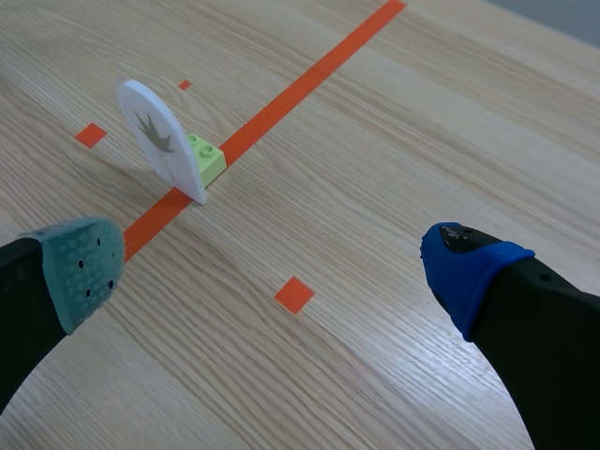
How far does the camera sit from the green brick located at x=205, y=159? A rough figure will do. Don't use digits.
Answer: eleven inches
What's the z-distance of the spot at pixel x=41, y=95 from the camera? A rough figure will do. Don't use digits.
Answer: thirteen inches
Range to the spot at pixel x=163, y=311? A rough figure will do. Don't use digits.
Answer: nine inches
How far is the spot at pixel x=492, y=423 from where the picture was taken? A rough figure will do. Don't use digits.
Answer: eight inches
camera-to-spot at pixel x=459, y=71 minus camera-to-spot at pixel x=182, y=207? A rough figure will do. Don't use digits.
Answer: three inches
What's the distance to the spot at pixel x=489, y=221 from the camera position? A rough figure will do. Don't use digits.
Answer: eleven inches
